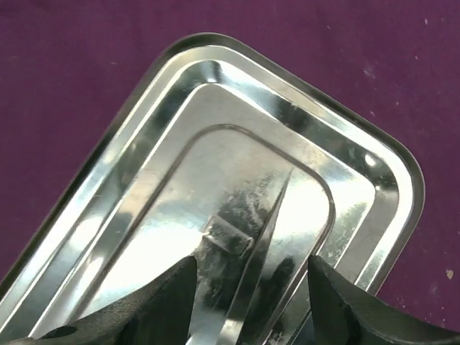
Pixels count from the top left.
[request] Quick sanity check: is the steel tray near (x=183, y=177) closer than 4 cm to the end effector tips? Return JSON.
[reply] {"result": false}
